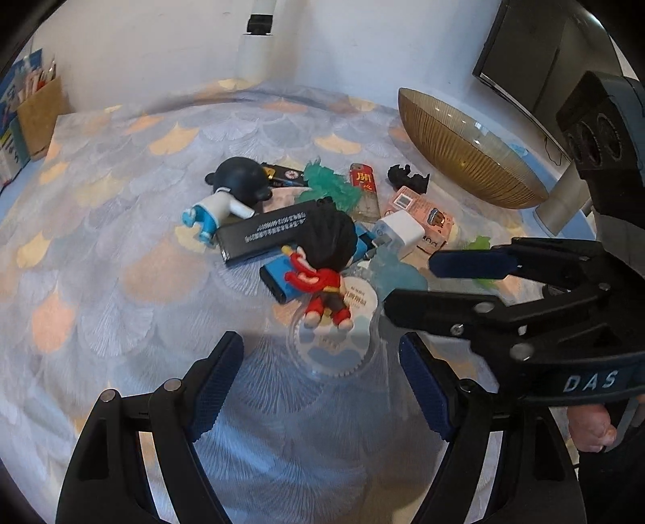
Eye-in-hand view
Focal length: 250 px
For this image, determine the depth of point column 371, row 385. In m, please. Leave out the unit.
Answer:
0.122
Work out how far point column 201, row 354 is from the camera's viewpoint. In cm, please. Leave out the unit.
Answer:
11.2
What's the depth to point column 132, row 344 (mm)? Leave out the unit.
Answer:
102
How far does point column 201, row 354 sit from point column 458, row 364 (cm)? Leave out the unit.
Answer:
15.6
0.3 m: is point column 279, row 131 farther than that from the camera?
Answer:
no
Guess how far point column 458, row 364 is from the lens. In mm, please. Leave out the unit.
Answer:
138
